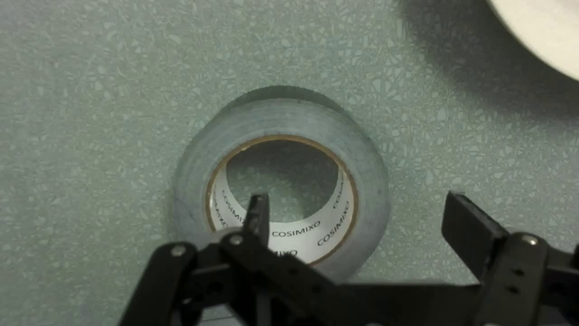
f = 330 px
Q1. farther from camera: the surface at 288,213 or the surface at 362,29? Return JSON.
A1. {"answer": "surface at 288,213"}

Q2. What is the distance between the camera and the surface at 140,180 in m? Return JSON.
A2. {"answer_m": 0.222}

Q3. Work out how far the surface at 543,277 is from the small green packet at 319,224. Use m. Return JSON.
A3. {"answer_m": null}

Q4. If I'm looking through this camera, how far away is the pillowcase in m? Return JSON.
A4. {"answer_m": null}

